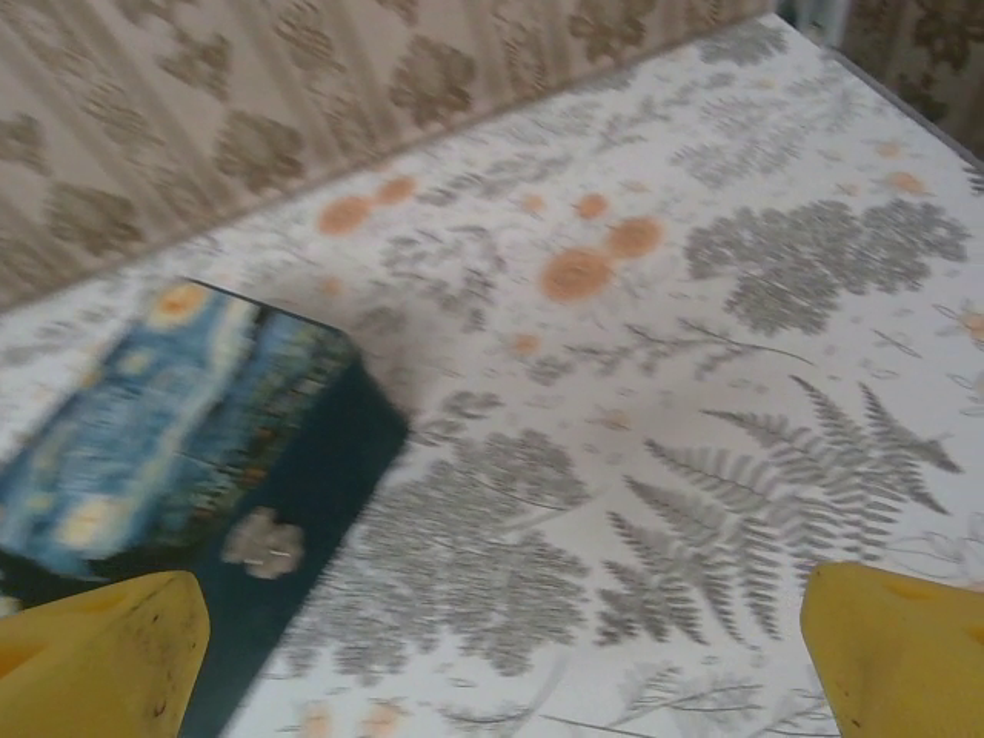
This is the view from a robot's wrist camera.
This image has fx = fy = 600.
Prompt: Still short of the blue-and-yellow Starry Night-printed rectangular box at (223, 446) after the jaws advance 20 cm straight ahead?
Response: no

Prompt: How big is the sideways gap from the hand to the blue-and-yellow Starry Night-printed rectangular box, and which way?
Response: 10.7 cm to the left

